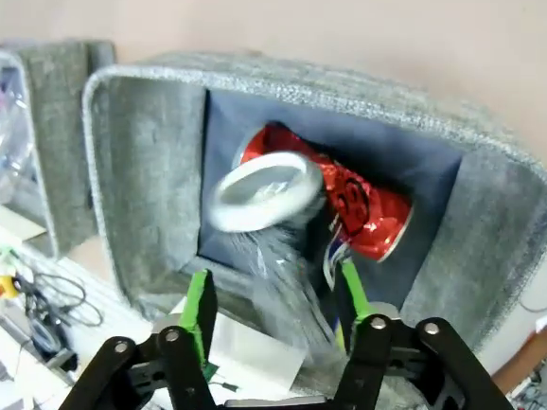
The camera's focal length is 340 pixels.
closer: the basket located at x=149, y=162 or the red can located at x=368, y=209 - The red can
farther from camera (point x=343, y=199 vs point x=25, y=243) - Point x=25, y=243
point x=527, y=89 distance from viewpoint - 0.200 metres
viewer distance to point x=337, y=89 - 0.157 metres
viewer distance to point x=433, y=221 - 0.253 metres
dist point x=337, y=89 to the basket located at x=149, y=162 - 0.178 metres
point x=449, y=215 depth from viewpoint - 0.241 metres
